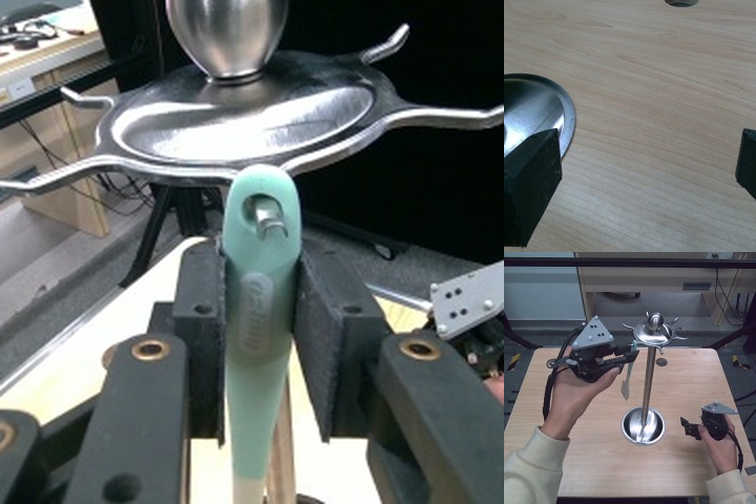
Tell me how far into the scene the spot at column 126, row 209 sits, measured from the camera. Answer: Approximately 203.0 centimetres.
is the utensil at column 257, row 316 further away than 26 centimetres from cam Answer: No.
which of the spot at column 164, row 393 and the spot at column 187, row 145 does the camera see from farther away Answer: My answer is the spot at column 187, row 145.
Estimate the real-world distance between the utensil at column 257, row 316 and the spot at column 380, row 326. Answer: It's about 3.5 centimetres.
